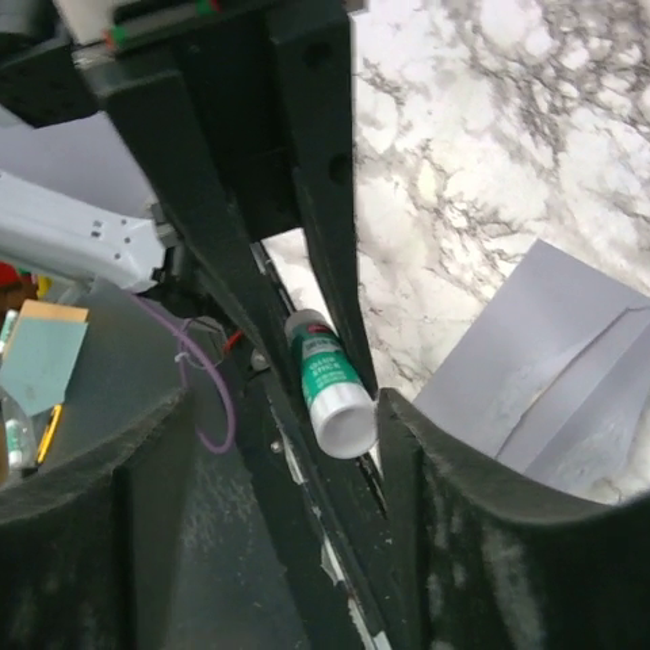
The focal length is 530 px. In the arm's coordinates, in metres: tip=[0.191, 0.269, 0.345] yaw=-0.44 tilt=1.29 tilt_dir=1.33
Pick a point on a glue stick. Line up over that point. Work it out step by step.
Glue stick: pixel (340, 405)
Where the gripper would land: (314, 406)
Error right in the image ≈ 0.010 m
Error up in the image ≈ -0.001 m
Image right, in the arm's axes = (cos(yaw), sin(yaw)) = (cos(-0.44), sin(-0.44)) = (0.905, -0.426)
Image up, in the arm's axes = (-sin(yaw), cos(yaw)) = (0.426, 0.905)
Move = error right × image right + error up × image up = 0.010 × (0.905, -0.426) + (-0.001) × (0.426, 0.905) = (0.009, -0.005) m
Target = tip + move = (0.191, 0.269) + (0.009, -0.005) = (0.200, 0.264) m
Length of the move = √(0.009² + (-0.005)²) = 0.010 m
Lined up before the move (within 0.02 m)? 0.010 < 0.02, so yes
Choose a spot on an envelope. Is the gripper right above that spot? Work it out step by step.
Envelope: pixel (545, 385)
Where the gripper would land: (314, 406)
Error right in the image ≈ 0.008 m
Error up in the image ≈ 0.069 m
Image right, in the arm's axes = (cos(yaw), sin(yaw)) = (cos(-0.44), sin(-0.44)) = (0.905, -0.426)
Image up, in the arm's axes = (-sin(yaw), cos(yaw)) = (0.426, 0.905)
Move = error right × image right + error up × image up = 0.008 × (0.905, -0.426) + 0.069 × (0.426, 0.905) = (0.037, 0.059) m
Target = tip + move = (0.191, 0.269) + (0.037, 0.059) = (0.228, 0.328) m
Length of the move = √(0.037² + 0.059²) = 0.070 m
Lined up (within 0.02 m)? 0.070 ≥ 0.02, so no
